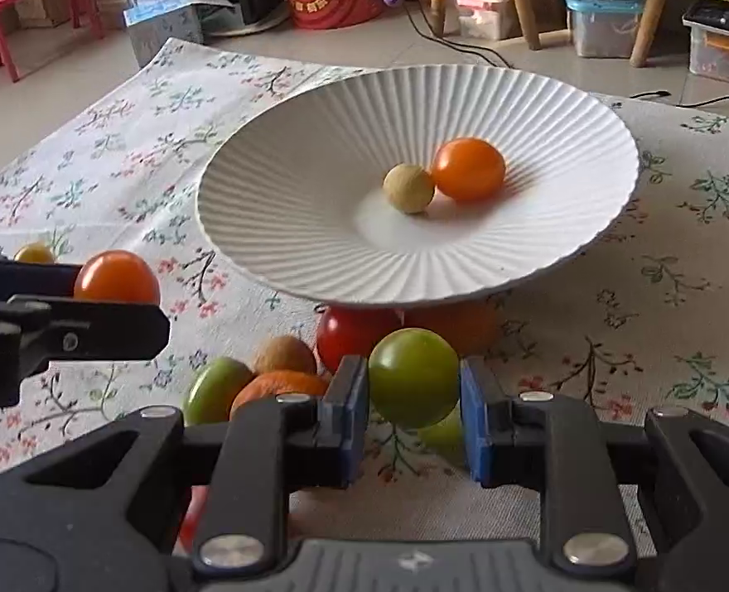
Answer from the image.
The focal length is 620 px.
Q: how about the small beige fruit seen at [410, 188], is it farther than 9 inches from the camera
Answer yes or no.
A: Yes
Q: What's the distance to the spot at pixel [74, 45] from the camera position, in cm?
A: 169.4 centimetres
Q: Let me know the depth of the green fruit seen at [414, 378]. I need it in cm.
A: 13.7 centimetres
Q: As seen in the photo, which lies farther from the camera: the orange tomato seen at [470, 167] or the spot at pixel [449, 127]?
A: The spot at pixel [449, 127]
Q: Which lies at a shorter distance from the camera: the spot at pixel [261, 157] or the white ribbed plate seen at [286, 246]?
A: The white ribbed plate seen at [286, 246]
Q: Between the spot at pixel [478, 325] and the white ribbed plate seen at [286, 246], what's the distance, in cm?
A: 9.3 centimetres
